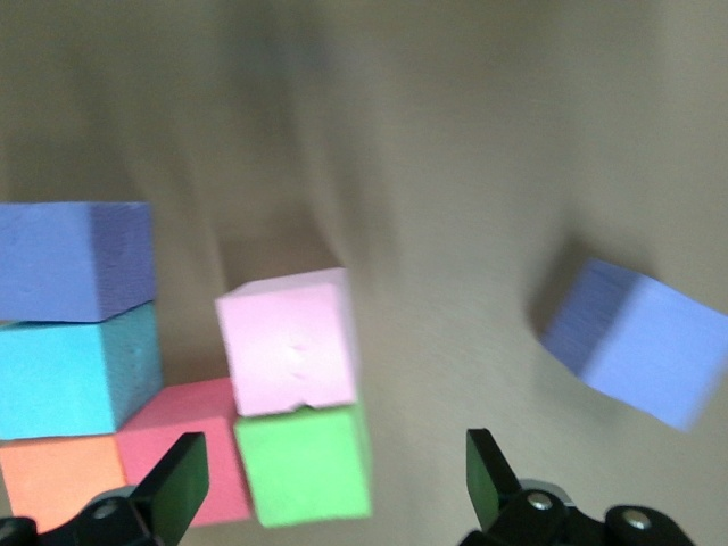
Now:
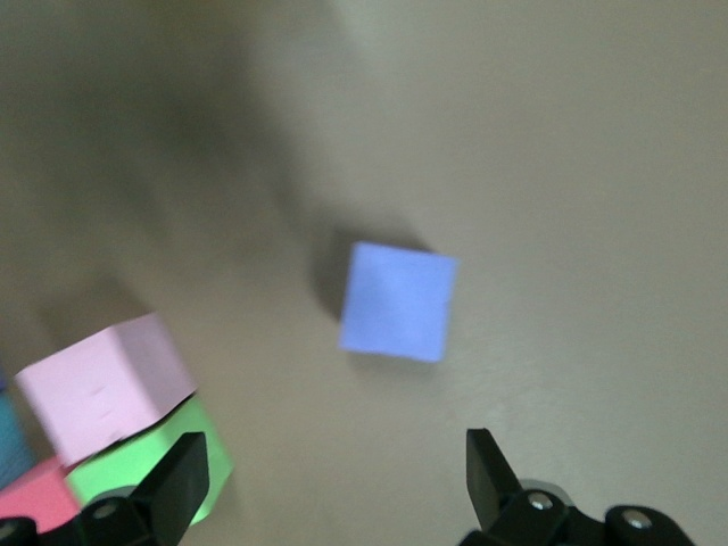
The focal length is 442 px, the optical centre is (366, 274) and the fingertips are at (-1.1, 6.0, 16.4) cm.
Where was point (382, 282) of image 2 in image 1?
[653, 326]
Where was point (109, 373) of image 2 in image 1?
[319, 333]
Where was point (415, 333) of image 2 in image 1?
[666, 391]
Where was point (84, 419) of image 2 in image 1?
[273, 372]
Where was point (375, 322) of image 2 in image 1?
[625, 365]
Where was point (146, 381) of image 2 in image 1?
[350, 353]
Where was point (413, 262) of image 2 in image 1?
[697, 314]
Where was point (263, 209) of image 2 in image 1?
[496, 193]
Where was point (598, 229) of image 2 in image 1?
out of view
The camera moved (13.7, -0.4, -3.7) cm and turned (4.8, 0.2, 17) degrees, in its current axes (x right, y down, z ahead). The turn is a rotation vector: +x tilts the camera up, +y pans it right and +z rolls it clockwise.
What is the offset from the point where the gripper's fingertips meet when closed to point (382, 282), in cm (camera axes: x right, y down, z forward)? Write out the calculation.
Match in image 1: (653, 326)
Lens distortion: small
Corrected for the turn = (653, 326) rotated by (-4.8, -0.2, -17) degrees = (660, 276)
Parallax in x = 660 − 382 = 278 px
Pixels from centre = 660 − 366 = 294 px
Depth = (focal length × move right − pixels from centre × move ahead) ÷ parallax = (442 × 13.7 − 294 × (-3.7)) ÷ 278 = (6055.4 − (-1087.8)) ÷ 278 = 7143.2 ÷ 278 = 25.7 cm
Right of the camera = (x − centre x) × depth ÷ focal length = (382 − 366) × 25.7 ÷ 442 = 0.9 cm
Down from the camera = (y − centre y) × depth ÷ focal length = (282 − 274) × 25.7 ÷ 442 = 0.5 cm
Offset = (right, down, depth) − fingertips = (0.9, 0.5, 25.7) − (-1.1, 6.0, 16.4) = (2.0, -5.5, 9.3) cm
Between the fingers? no
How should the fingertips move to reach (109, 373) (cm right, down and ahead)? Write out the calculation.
Match in image 1: (319, 333)
Lens distortion: small
Corrected for the turn = (319, 333) rotated by (-4.8, -0.2, -17) degrees = (342, 382)
Parallax in x = 342 − 109 = 233 px
Pixels from centre = 342 − 366 = -24 px
Depth = (focal length × move right − pixels from centre × move ahead) ÷ parallax = (442 × 13.7 − (-24) × (-3.7)) ÷ 233 = (6055.4 − 88.8) ÷ 233 = 5966.6 ÷ 233 = 25.6 cm
Right of the camera ≈ -15.1 cm
Down from the camera ≈ 5.8 cm
Offset = (right, down, depth) − fingertips = (-15.1, 5.8, 25.6) − (-1.1, 6.0, 16.4) = (-14.0, -0.2, 9.2) cm
Between the fingers? no
